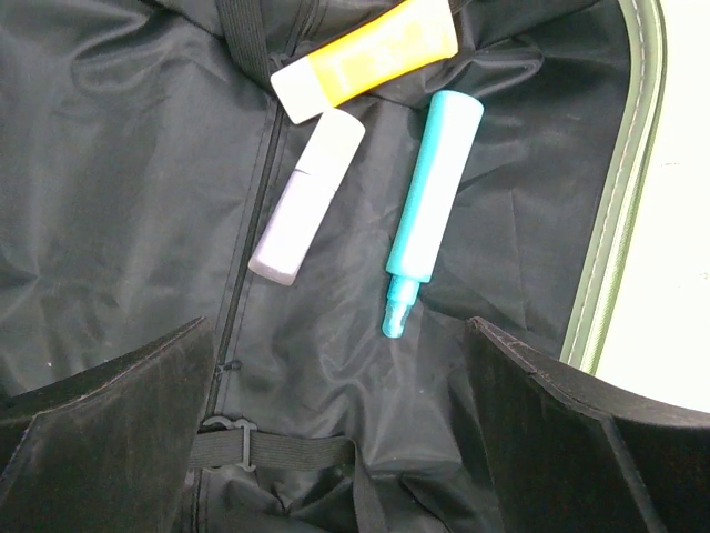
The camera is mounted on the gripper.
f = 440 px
- If a robot asked for the leftmost of the white bottle at 326,158 and the teal tube at 455,111 picked the white bottle at 326,158, did it make a mistake?
- no
- Which way would you flick the teal tube at 455,111, right or left from the camera's view, to widen its gap to the white bottle at 326,158?
- right
